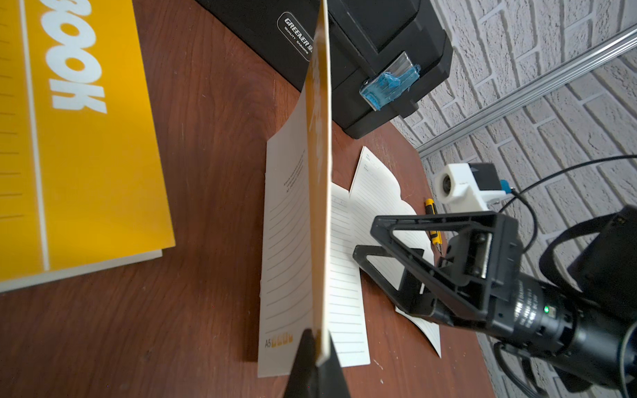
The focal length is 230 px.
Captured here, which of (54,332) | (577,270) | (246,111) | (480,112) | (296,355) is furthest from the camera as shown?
(480,112)

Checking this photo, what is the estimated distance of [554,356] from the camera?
17.0 cm

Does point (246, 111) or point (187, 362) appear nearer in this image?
point (187, 362)

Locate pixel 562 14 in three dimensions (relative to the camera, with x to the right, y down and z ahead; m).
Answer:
(0.533, -0.379, 0.523)

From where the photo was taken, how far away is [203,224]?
173 millimetres

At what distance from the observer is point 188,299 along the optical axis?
0.487ft

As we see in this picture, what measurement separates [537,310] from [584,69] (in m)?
0.771

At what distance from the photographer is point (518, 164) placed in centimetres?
64.8

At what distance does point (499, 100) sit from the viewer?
70.0 cm

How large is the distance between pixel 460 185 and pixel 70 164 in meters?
0.273

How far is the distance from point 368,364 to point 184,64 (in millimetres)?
331

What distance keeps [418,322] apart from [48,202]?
0.400 meters

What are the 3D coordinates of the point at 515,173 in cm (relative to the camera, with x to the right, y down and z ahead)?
(54.2, -6.6, 64.7)

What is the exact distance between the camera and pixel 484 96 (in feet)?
2.257

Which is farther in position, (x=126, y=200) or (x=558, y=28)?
(x=558, y=28)

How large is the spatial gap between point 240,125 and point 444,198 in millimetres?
216

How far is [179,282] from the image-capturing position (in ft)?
0.485

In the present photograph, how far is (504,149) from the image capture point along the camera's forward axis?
68.2cm

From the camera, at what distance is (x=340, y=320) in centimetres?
23.4

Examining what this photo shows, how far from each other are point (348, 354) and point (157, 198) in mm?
211

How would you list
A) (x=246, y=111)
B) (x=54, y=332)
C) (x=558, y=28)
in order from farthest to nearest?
(x=558, y=28), (x=246, y=111), (x=54, y=332)

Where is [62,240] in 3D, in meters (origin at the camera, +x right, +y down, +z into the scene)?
(-0.105, 0.016, 0.095)

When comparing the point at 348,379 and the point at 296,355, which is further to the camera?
the point at 348,379
